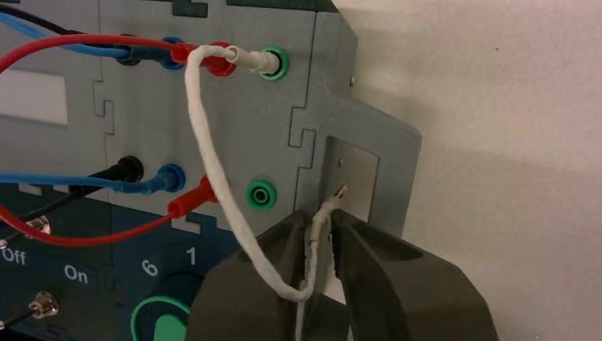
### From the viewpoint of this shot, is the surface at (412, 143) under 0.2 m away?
yes

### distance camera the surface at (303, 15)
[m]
Along the camera's viewing axis, the surface at (303, 15) is 0.130 m out.

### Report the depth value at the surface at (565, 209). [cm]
The camera sees the surface at (565, 209) at a depth of 20.4 cm.

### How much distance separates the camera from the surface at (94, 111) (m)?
In camera coordinates, the surface at (94, 111) has a depth of 0.166 m.

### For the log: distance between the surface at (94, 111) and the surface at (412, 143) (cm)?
Going straight from the surface at (94, 111) to the surface at (412, 143) covers 15.3 cm.

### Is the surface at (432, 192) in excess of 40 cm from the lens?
no

